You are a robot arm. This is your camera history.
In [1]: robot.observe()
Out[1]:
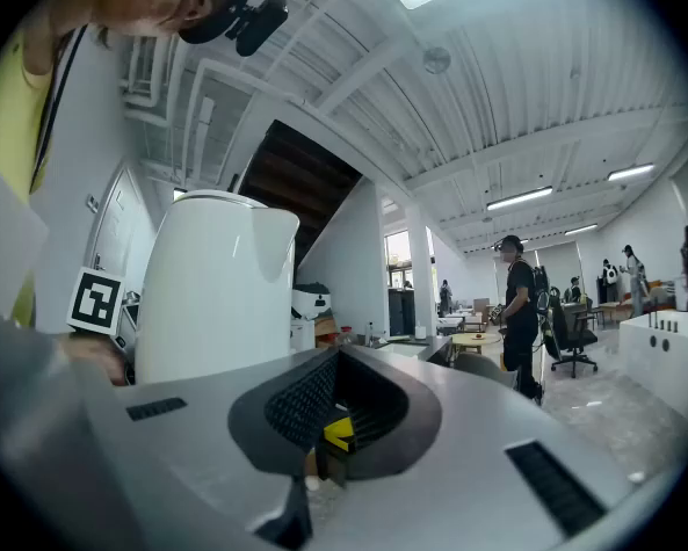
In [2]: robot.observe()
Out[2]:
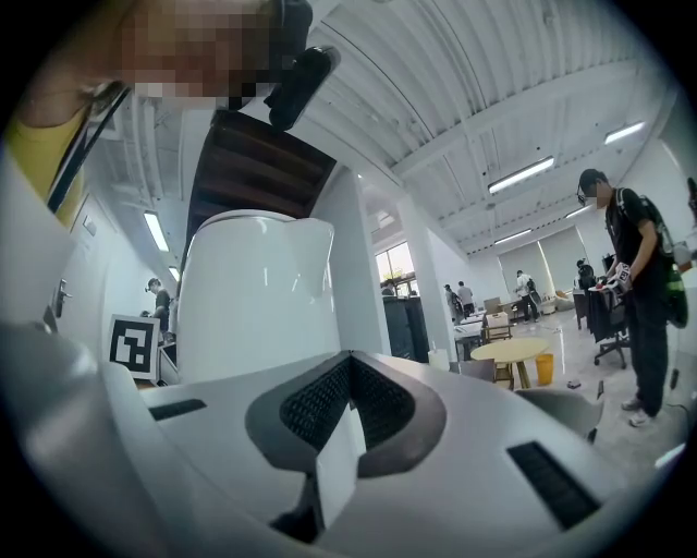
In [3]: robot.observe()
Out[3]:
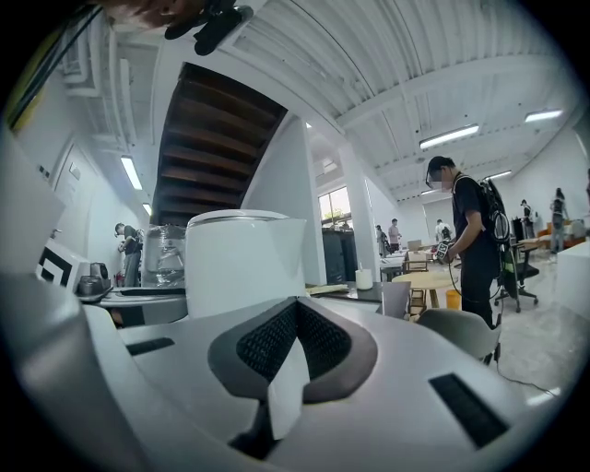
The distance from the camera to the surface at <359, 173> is 1.90 metres.
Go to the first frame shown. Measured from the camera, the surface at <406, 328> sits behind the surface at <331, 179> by 0.45 metres.
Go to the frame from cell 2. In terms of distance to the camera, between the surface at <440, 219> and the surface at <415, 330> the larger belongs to the surface at <440, 219>.
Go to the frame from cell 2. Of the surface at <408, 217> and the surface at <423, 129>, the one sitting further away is the surface at <408, 217>.
